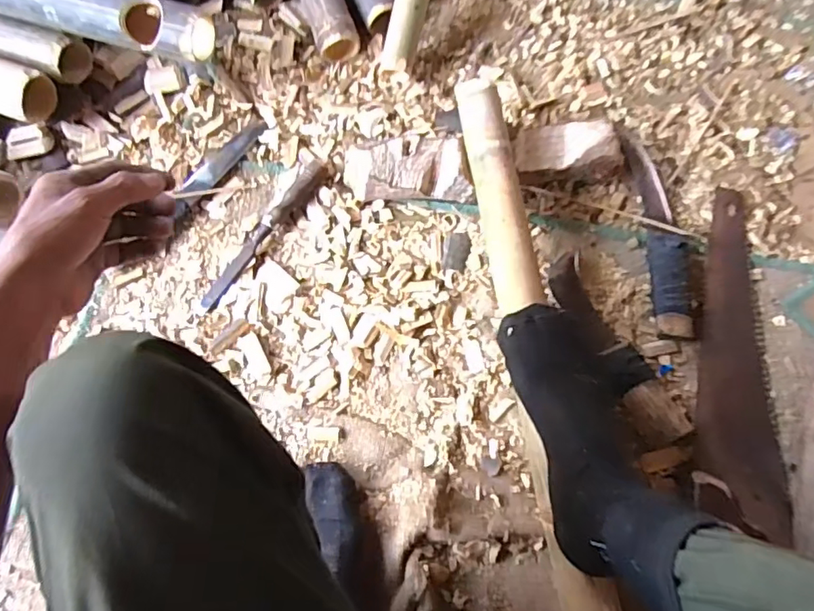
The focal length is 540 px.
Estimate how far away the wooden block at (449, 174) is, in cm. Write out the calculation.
Opposite edges: (342, 176), (623, 155)
Physical size ~ 36.1 cm
Size in pixels = sqrt((623 - 342)**2 + (176 - 155)**2) = 282 px
Distance from the camera = focal length * physical size / size in pixels = 540 * 36.1 / 282 = 69.1 cm
